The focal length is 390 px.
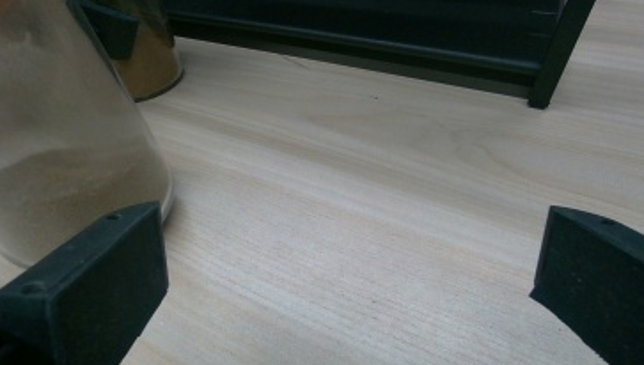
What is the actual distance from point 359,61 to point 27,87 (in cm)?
24.5

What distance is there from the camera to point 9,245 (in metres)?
0.168

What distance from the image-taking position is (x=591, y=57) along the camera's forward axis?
0.325 meters

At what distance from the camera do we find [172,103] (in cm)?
29.8

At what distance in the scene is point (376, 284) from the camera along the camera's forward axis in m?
0.176

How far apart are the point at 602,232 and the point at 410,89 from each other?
238 millimetres

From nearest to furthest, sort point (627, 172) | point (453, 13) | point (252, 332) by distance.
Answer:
point (252, 332) < point (627, 172) < point (453, 13)

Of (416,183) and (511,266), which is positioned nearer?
(511,266)

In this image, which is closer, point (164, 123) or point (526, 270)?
point (526, 270)

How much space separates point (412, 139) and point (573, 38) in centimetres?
10.8

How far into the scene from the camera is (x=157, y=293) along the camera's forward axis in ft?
0.282

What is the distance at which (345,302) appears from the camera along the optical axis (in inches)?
6.71

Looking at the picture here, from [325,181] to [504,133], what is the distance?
12.4 cm

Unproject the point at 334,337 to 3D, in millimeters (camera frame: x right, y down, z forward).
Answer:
(5, 65, 159)

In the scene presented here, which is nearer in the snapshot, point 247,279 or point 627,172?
point 247,279

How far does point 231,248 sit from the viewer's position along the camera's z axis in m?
0.194

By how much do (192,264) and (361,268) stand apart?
0.270 feet

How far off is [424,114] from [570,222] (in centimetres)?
19.9

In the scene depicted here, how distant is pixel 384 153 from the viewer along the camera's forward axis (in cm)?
24.4

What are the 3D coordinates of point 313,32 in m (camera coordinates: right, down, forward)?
(-0.007, -0.125, 0.324)

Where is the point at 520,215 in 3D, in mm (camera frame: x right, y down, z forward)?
(104, 17, 202)

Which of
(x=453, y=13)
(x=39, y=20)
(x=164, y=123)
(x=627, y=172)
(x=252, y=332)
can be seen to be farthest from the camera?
(x=453, y=13)

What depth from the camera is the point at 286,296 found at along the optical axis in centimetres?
17.4
